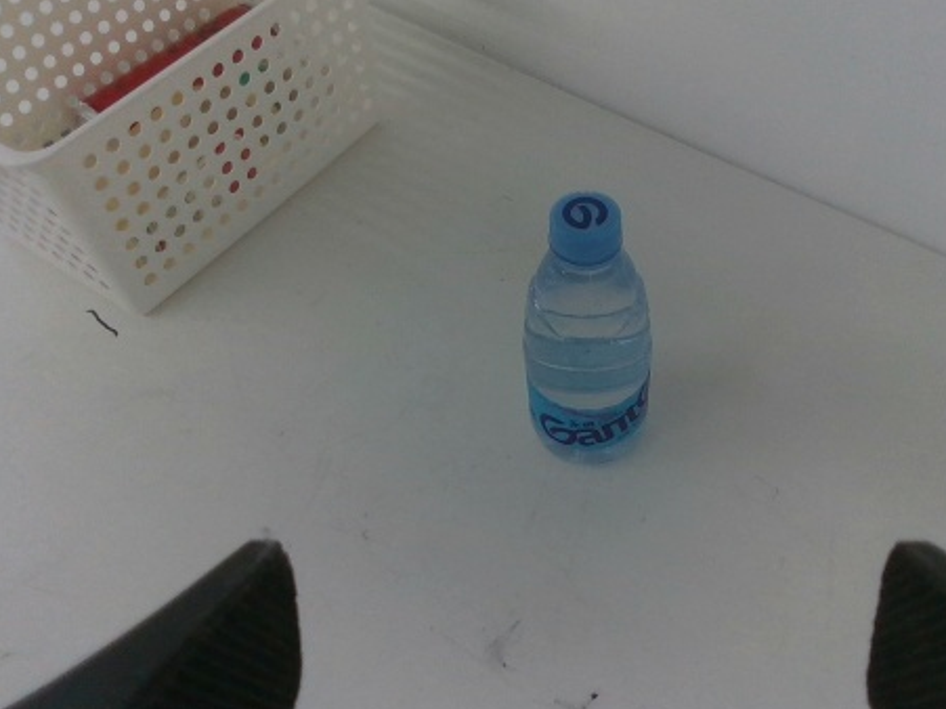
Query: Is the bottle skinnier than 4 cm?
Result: No
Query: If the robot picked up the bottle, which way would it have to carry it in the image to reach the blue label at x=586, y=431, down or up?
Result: down
